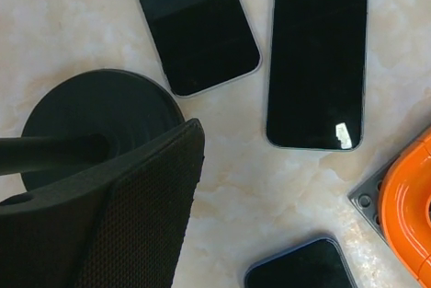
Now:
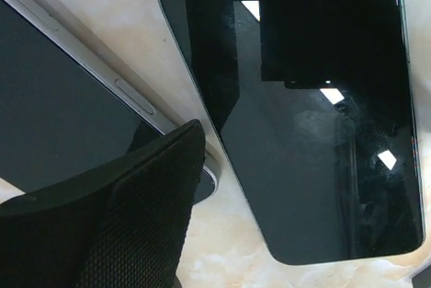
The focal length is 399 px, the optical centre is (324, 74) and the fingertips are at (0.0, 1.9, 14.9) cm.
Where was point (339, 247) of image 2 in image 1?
[312, 138]
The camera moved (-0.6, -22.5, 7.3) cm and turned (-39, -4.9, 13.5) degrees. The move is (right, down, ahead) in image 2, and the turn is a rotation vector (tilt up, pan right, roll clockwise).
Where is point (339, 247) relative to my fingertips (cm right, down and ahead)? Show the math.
In image 1: (312, 138)
Lens distortion: small
Corrected for the turn = (312, 138) rotated by (39, 4.9, -13.5) degrees = (329, -156)
Disparity in y = -156 - 247 = -403 px
Pixels from centre = -156 - 74 = -230 px
Depth = (focal length * move down - pixels from centre * move ahead) / disparity = (399 * (-22.5) - (-230) * 7.3) / (-403) = (-8977.5 - (-1679)) / (-403) = -7298.5 / (-403) = 18.1 cm
Right of the camera = (x - centre x) * depth / focal length = (339 - 324) * 18.1 / 399 = 0.7 cm
Down from the camera = (y - centre y) * depth / focal length = (247 - 74) * 18.1 / 399 = 7.8 cm
From the fingertips = (right, down, depth) - fingertips = (0.7, 7.8, 18.1) - (0.0, 1.9, 14.9) = (0.7, 5.9, 3.2) cm
Is that point where the fingertips would close? no
